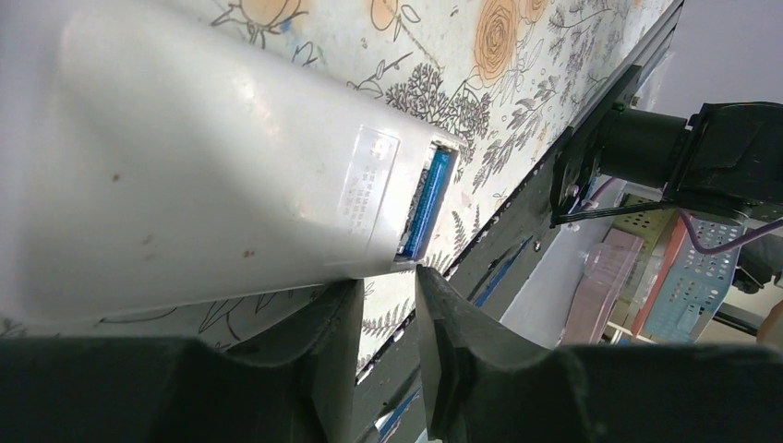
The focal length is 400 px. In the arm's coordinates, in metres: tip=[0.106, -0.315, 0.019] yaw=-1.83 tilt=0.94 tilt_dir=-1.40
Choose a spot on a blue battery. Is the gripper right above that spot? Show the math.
Blue battery: at (427, 203)
Where the gripper would land: (387, 275)
Gap right in the picture ≈ 0.020 m
Gap up in the picture ≈ 0.024 m
Picture right, in the arm's axes = (cos(yaw), sin(yaw)) = (cos(-1.83), sin(-1.83)) = (-0.256, -0.967)
Picture up, in the arm's axes = (-sin(yaw), cos(yaw)) = (0.967, -0.256)
Move = gap right × picture right + gap up × picture up = 0.020 × (-0.256, -0.967) + 0.024 × (0.967, -0.256) = (0.018, -0.025) m
New position = tip + move = (0.106, -0.315) + (0.018, -0.025) = (0.124, -0.340) m
Length of the move = √(0.018² + (-0.025)²) = 0.031 m
Lined up (within 0.02 m)? 0.031 ≥ 0.02, so no
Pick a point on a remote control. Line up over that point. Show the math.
Remote control: at (185, 166)
Where the gripper would land: (387, 275)
Gap right in the picture ≈ -0.064 m
Gap up in the picture ≈ 0.066 m
Picture right, in the arm's axes = (cos(yaw), sin(yaw)) = (cos(-1.83), sin(-1.83)) = (-0.256, -0.967)
Picture up, in the arm's axes = (-sin(yaw), cos(yaw)) = (0.967, -0.256)
Move = gap right × picture right + gap up × picture up = -0.064 × (-0.256, -0.967) + 0.066 × (0.967, -0.256) = (0.080, 0.045) m
New position = tip + move = (0.106, -0.315) + (0.080, 0.045) = (0.186, -0.270) m
Length of the move = √(0.080² + 0.045²) = 0.092 m
Lined up to begin with (within 0.02 m)? 0.092 ≥ 0.02, so no
